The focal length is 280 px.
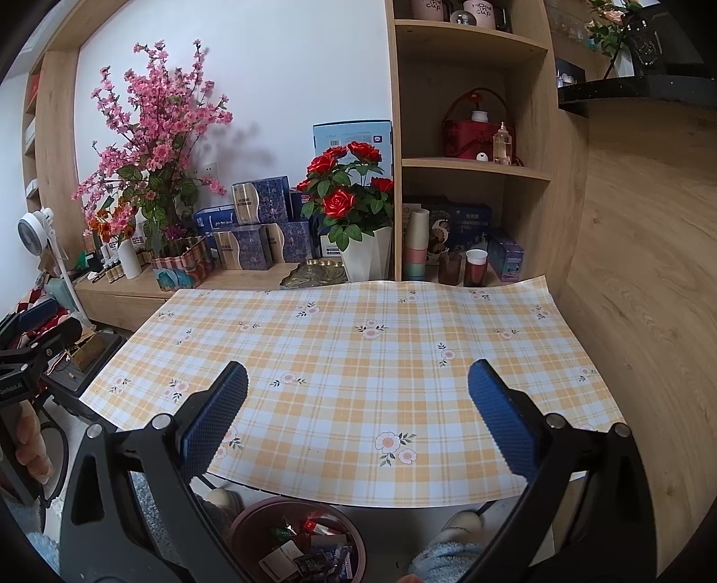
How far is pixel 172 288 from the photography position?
90.1cm

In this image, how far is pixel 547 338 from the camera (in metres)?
0.543

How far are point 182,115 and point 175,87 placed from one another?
0.239 meters

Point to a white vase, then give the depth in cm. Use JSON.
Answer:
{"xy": [367, 258], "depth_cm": 77.9}

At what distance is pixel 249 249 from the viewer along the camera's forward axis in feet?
3.182

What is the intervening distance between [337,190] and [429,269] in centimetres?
43.6

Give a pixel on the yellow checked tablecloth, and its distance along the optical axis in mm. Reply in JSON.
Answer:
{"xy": [359, 358], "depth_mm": 549}

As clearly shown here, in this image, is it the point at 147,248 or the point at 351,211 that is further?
the point at 147,248

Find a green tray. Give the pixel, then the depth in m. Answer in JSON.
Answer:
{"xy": [313, 271], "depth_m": 0.963}

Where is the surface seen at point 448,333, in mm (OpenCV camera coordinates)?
(202, 104, 593)

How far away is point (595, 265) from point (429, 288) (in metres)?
0.491

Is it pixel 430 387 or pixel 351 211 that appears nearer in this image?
pixel 430 387

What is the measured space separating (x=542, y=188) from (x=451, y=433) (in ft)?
2.202

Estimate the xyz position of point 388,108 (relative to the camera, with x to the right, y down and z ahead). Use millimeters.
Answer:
(107, -651, 853)

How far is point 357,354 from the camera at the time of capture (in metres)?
0.560

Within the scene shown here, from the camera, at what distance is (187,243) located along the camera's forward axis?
1.010 m

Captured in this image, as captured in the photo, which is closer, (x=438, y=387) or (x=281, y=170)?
(x=438, y=387)

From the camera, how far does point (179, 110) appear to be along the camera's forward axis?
0.718 meters

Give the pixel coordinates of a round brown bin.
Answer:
[250,523]

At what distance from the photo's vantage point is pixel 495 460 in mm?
323

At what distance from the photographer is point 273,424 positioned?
1.346ft
